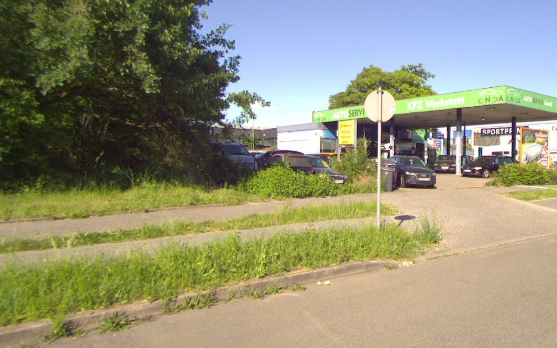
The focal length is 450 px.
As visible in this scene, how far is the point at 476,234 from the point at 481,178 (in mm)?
19438

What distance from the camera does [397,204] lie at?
1453 cm

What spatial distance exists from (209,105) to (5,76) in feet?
16.6

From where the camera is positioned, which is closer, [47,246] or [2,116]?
[47,246]

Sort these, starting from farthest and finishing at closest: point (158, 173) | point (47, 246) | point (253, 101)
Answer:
point (158, 173), point (253, 101), point (47, 246)

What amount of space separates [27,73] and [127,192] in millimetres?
3996

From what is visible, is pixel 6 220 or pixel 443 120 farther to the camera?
pixel 443 120

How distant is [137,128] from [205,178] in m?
3.55

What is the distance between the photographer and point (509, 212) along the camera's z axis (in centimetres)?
1312

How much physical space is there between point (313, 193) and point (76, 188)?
24.9 ft

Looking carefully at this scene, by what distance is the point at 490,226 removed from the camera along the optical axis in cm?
1040

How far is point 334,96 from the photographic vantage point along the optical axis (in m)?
59.0

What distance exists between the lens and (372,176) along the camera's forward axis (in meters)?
20.2

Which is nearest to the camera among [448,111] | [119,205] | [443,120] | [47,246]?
[47,246]

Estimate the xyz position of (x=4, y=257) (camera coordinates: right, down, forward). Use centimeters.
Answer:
(-385, 113, 692)

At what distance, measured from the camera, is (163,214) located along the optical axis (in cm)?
1114

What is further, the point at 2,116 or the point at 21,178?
the point at 21,178

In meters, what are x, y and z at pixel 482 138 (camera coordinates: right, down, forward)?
(15.87, -2.61, 33.05)

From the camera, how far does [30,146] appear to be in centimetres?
1429

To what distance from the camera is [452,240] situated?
8.74 meters

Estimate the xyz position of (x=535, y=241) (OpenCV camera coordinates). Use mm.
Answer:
(5360, 1360, 8811)

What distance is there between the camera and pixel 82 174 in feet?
53.9

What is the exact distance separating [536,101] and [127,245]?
29.2 meters
